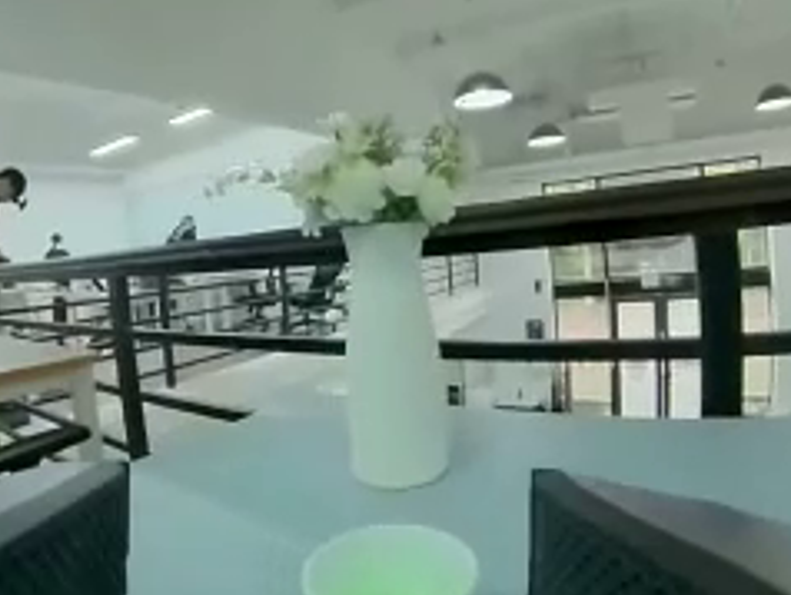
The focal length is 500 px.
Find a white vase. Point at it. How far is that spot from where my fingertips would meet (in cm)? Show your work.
Where the fingertips would meet: at (299, 464), depth ~ 10.7 cm
White vase: at (390, 354), depth ~ 43.8 cm
Forward = object depth - fingertip depth = 43.8 - 10.7 = 33.1 cm
Right of the fingertips ~ 6.0 cm
Down from the fingertips ~ 5.9 cm
Straight-line distance = sqrt(forward**2 + right**2 + down**2) = sqrt(33.1**2 + 6.0**2 + 5.9**2) = 34.2 cm
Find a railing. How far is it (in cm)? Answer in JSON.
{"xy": [702, 211], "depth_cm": 58.9}
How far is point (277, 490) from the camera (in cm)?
43.9
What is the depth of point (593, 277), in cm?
705.4
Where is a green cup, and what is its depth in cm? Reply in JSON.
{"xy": [390, 590], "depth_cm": 19.6}
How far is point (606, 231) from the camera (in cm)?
67.5
